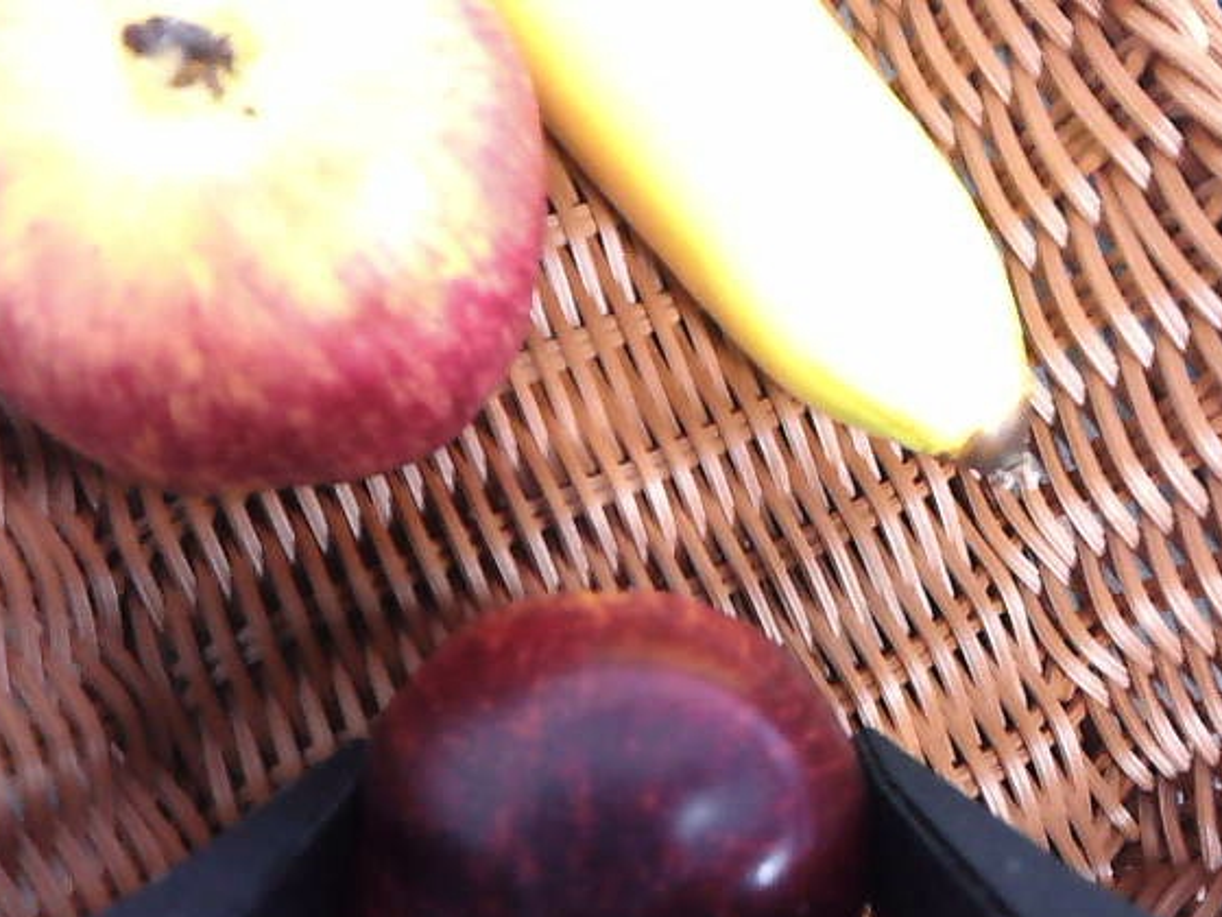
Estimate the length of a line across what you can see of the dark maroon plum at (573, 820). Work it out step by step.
True span ~ 5.0 cm
Edges: (365, 820), (863, 820)
Span in pixels = 863 - 365 = 498 px
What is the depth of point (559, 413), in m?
0.159
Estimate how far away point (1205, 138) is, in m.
0.124
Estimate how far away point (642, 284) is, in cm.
16.3
